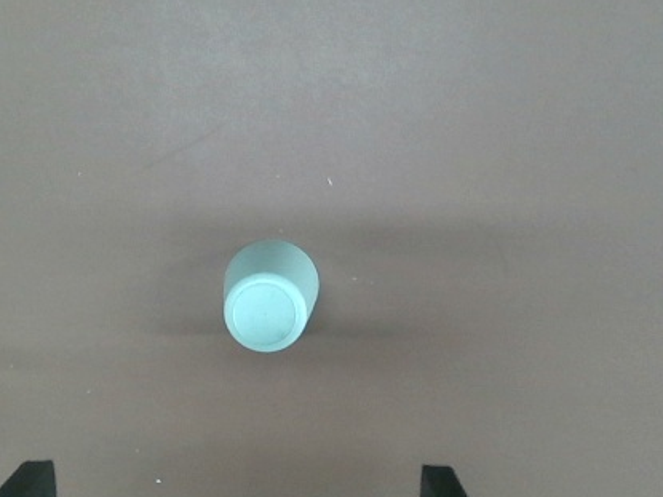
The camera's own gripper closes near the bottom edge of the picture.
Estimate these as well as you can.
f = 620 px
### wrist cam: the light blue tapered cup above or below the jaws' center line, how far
up by 1.1 centimetres

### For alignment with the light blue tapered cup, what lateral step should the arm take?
right by 0.5 centimetres

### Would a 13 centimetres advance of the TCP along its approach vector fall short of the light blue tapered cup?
yes

